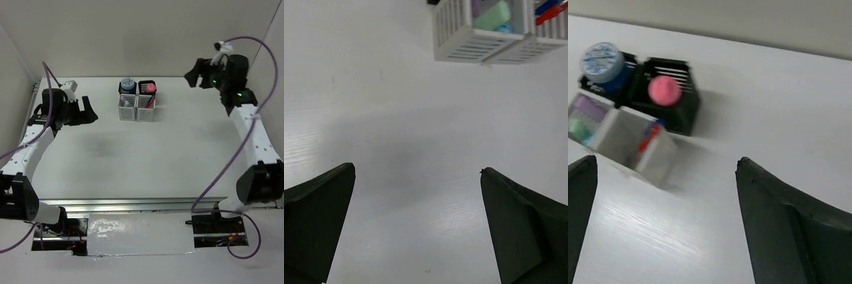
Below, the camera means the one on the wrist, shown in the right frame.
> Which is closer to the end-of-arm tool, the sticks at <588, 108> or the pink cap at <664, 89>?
the pink cap
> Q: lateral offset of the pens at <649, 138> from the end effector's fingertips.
3.7 cm to the left
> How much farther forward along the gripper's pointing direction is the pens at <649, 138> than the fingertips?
18.3 cm
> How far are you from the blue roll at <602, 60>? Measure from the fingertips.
33.8 cm
